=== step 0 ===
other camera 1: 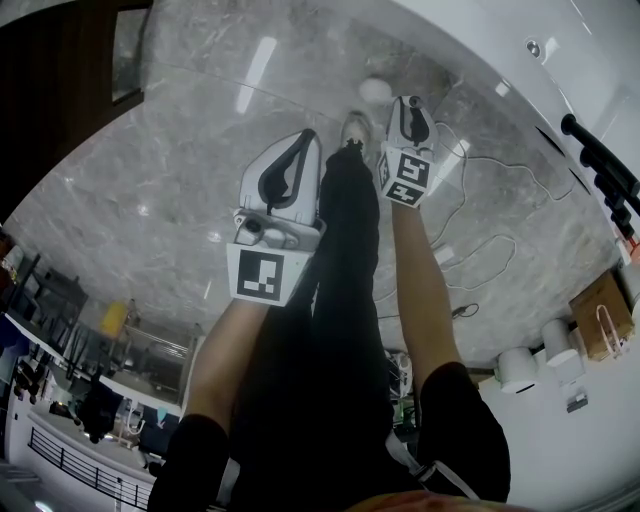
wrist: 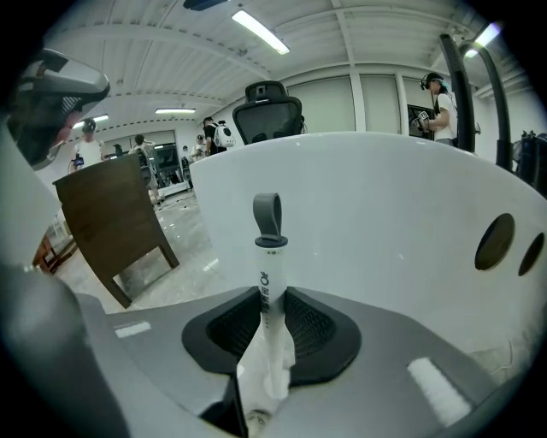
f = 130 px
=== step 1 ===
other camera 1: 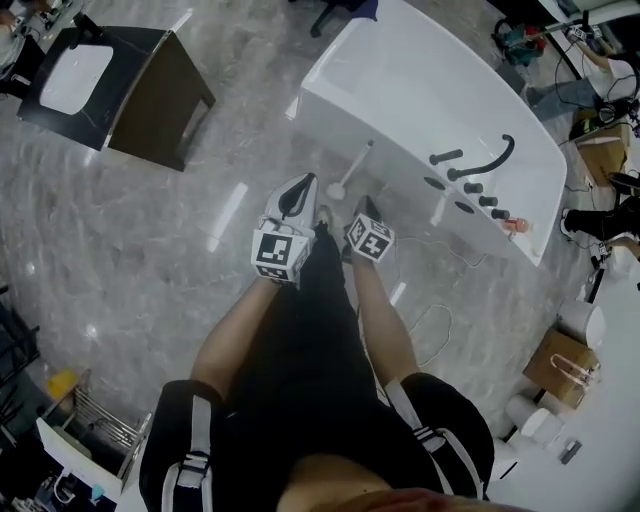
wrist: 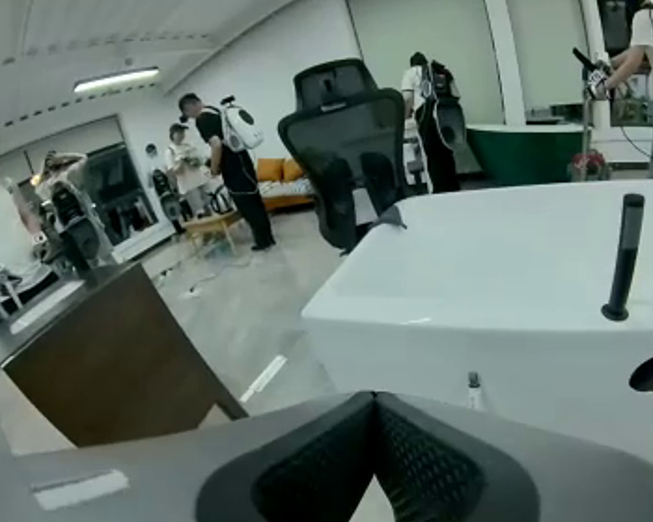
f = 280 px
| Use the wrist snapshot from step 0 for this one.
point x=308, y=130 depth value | 2.68 meters |
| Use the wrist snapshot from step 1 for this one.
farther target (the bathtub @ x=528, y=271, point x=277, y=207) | point x=277, y=207 |
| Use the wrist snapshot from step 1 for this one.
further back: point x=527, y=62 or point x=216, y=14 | point x=216, y=14 |
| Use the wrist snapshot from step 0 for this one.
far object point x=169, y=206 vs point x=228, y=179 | point x=169, y=206 |
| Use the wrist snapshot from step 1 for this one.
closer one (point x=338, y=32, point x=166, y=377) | point x=166, y=377 |
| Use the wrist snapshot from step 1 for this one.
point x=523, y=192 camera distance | 0.80 meters |
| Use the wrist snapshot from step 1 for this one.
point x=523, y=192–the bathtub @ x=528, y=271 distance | 0.28 meters |
